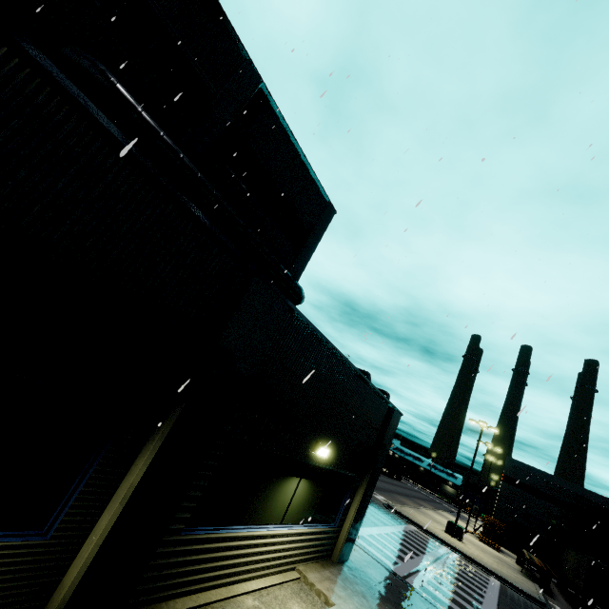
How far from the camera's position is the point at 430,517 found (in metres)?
31.4

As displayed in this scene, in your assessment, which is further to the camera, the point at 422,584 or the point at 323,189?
the point at 323,189

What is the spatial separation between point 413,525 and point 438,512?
73.7 feet

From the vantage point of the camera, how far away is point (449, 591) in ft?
42.1

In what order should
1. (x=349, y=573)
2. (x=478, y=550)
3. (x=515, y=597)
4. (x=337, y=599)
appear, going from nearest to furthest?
(x=337, y=599) → (x=349, y=573) → (x=515, y=597) → (x=478, y=550)

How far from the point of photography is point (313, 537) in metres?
8.15

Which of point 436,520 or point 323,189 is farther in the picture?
point 436,520

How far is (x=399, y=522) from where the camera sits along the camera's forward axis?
70.8 feet

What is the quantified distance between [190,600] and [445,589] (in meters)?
13.1

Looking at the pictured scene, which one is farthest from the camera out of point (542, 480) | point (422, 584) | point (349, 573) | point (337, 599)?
point (542, 480)

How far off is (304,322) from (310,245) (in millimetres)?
12626

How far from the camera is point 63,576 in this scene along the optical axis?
3.62 metres

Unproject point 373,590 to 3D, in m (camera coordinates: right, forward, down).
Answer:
(1.96, 8.64, 8.11)

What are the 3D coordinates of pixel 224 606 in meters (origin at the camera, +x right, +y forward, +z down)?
(-1.43, 5.41, 5.37)

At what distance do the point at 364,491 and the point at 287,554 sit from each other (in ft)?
11.2

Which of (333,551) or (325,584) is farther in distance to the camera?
(333,551)

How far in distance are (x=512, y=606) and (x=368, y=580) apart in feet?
42.5

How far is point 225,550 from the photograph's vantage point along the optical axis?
564 cm

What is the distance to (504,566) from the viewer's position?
24938 millimetres

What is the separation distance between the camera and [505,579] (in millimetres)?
19781

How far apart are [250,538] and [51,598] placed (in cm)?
344

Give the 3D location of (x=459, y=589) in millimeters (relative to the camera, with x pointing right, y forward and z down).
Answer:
(6986, 13758, 12876)

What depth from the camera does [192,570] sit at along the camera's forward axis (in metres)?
5.12
